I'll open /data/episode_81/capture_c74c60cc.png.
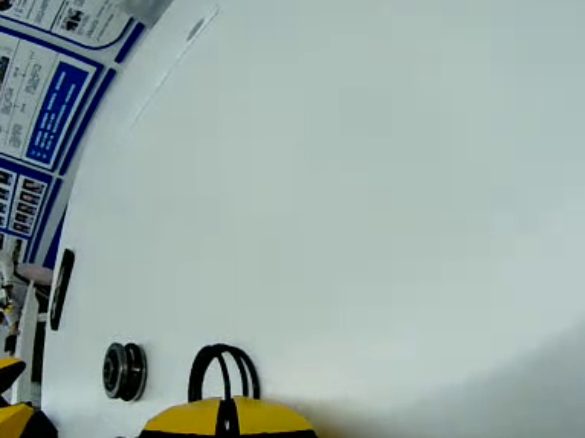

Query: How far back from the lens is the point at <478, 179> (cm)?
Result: ~8.9 cm
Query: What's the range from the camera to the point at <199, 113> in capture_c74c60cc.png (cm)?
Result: ~25.6 cm
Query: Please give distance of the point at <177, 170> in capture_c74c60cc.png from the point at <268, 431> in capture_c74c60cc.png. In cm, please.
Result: ~21.8 cm
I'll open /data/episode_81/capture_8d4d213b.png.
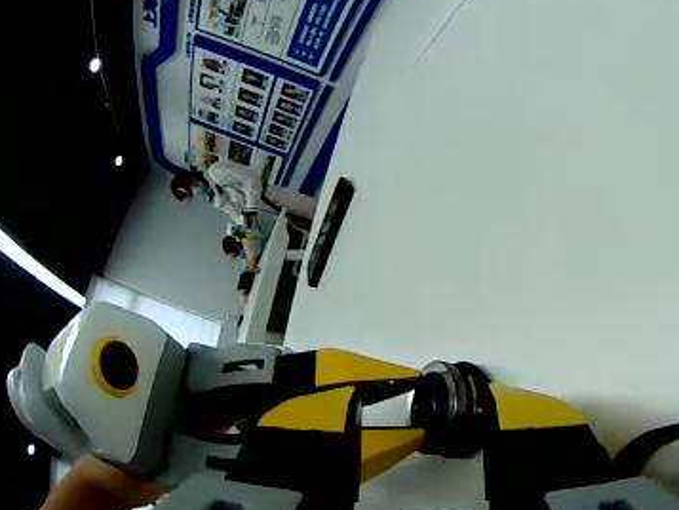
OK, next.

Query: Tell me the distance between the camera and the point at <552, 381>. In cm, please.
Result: ~11.9 cm
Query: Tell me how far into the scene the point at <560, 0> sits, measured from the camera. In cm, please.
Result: ~16.9 cm
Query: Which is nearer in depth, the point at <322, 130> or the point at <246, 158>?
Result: the point at <322, 130>
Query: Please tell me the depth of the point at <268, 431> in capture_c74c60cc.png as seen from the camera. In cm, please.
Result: ~7.6 cm
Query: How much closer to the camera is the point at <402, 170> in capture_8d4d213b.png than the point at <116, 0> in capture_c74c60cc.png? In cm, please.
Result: 113.1 cm
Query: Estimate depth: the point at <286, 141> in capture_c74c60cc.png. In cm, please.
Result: ~16.1 cm
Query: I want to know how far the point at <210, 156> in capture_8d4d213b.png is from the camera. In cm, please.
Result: ~404.1 cm
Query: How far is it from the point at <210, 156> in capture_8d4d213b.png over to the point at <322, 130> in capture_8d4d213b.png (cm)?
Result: ~143.8 cm
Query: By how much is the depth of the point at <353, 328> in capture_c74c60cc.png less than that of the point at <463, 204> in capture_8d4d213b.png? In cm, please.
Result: 12.2 cm
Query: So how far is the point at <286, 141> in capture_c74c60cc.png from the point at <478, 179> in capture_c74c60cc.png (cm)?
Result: ~9.8 cm
